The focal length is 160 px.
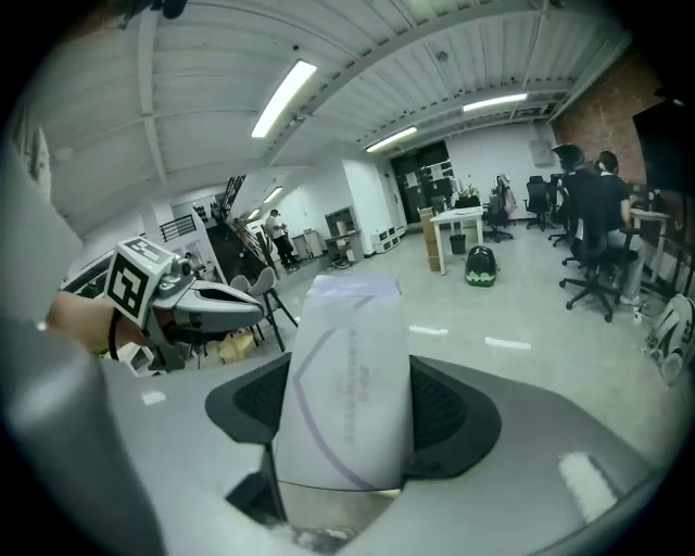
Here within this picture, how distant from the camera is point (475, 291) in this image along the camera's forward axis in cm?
146.9

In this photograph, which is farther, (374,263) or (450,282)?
(374,263)

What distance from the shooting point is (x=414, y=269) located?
2.461 metres

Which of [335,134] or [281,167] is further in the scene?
[281,167]

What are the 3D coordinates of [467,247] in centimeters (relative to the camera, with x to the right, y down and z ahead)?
(215.6, -53.0, 261.8)

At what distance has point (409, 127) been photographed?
236.4cm

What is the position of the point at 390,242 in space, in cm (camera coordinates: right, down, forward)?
(102.8, -84.6, 406.9)

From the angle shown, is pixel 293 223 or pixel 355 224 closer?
pixel 355 224

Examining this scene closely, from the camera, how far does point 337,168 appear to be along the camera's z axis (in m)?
3.347

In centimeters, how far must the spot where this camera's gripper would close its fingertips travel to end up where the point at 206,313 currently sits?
15.6

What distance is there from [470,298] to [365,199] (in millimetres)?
3254

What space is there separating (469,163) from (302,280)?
17.602 feet

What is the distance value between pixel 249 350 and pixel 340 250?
2876mm

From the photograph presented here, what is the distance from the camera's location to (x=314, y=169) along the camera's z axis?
12.243ft

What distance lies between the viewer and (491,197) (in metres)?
2.211

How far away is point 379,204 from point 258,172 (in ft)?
9.946

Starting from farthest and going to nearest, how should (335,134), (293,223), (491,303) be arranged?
(293,223), (335,134), (491,303)

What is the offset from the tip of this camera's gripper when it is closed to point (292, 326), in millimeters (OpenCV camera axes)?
(-714, 582, 1843)

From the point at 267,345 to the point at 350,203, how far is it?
324.5 cm

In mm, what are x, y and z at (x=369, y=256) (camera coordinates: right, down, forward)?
(481, -465, 3961)

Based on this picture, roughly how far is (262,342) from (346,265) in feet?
7.838

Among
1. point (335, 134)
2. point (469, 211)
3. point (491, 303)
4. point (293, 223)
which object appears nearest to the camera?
point (491, 303)

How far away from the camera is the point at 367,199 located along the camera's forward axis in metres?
3.819

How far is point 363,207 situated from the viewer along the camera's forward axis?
3703 mm

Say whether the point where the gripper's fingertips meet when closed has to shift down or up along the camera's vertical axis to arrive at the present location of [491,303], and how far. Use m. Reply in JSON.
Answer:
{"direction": "down", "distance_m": 0.202}

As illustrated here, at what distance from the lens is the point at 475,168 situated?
3291 millimetres

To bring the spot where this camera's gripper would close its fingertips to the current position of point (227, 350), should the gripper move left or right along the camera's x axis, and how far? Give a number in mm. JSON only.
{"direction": "left", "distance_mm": 1142}
